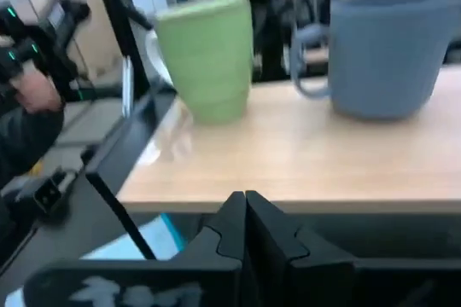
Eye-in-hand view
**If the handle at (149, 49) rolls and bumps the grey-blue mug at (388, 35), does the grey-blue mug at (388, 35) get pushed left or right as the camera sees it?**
right

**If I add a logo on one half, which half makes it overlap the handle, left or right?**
left

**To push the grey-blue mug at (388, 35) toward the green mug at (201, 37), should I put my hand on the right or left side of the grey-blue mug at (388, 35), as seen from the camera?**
right

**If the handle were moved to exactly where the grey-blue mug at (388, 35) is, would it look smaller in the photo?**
no

